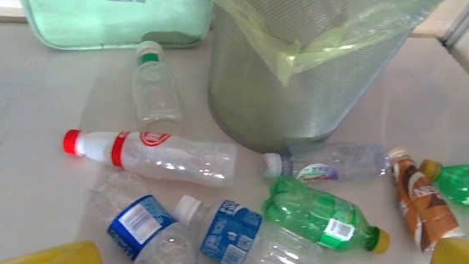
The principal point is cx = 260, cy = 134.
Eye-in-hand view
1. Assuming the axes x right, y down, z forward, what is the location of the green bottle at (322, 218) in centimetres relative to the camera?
7.0, 9.5, 37.2
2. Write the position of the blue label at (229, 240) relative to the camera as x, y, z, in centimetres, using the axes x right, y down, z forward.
-3.1, 10.5, 32.7
